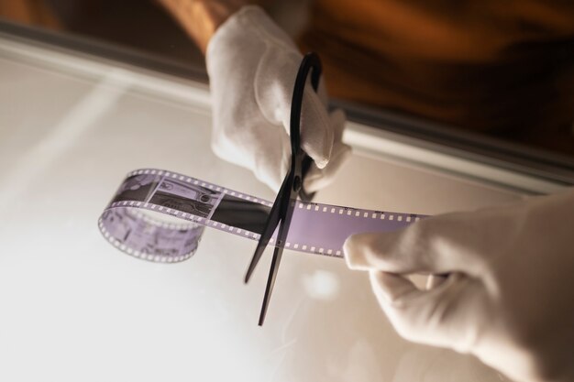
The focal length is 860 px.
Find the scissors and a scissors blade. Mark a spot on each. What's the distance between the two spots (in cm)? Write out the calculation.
Scissors: at (289, 182), depth ≈ 50.9 cm
Scissors blade: at (268, 229), depth ≈ 50.5 cm
Offset across the image ≈ 3.0 cm
Depth offset = 50.9 − 50.5 = 0.4 cm
Distance = √(offset across the image² + depth offset²) = √(3.0² + 0.4²) = 3.0 cm
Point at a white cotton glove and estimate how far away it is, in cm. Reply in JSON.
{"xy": [267, 103], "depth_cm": 55.2}
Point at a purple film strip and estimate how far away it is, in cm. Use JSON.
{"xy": [222, 218], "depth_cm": 53.9}
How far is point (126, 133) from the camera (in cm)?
62.9
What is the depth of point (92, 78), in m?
0.67
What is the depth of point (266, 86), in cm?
55.1
